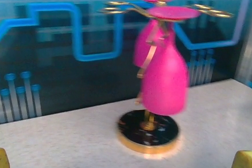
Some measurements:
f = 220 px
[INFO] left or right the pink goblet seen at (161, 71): right
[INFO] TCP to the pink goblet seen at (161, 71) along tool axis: 264 mm
